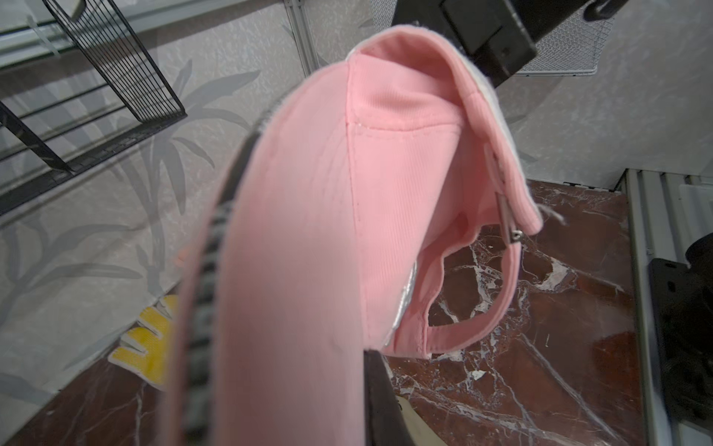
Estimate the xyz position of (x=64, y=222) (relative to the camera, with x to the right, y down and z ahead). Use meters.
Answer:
(-0.463, 0.002, 0.398)

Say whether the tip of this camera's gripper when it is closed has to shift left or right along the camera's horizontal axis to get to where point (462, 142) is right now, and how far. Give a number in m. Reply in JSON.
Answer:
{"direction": "right", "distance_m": 0.048}

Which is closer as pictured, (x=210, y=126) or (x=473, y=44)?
(x=473, y=44)

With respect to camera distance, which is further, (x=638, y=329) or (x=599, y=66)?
(x=599, y=66)

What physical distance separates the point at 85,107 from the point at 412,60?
0.53 m

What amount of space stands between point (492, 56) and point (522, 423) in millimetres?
341

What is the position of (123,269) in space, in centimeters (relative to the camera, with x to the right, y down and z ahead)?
(-43.7, 8.4, 47.2)

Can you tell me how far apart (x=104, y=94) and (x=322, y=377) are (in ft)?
1.83

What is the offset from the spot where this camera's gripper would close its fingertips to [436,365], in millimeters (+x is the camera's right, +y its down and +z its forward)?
(106, 126, 232)

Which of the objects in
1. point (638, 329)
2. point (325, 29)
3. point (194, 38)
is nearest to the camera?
point (638, 329)

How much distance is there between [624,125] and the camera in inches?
17.68

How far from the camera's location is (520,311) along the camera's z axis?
1.157 ft

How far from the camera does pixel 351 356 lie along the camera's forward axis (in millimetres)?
76

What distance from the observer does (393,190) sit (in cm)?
10.1

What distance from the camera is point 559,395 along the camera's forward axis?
0.28m

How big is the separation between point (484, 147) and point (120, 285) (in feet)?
2.09

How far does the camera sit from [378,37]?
10.0 centimetres

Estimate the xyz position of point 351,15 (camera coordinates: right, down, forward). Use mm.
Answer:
(-10, -449, 582)

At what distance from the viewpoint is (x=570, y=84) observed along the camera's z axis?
454mm

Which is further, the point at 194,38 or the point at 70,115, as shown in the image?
the point at 194,38

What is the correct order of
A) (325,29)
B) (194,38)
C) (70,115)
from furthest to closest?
(325,29) > (194,38) > (70,115)

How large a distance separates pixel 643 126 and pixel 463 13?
560mm

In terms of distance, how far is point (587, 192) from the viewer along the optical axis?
0.47 meters

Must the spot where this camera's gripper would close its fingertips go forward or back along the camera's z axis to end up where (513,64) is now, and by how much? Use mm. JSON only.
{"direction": "forward", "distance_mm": 22}

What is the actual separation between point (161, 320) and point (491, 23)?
578mm

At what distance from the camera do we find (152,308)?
1.525 ft

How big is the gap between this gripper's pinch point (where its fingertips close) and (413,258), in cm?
4.5
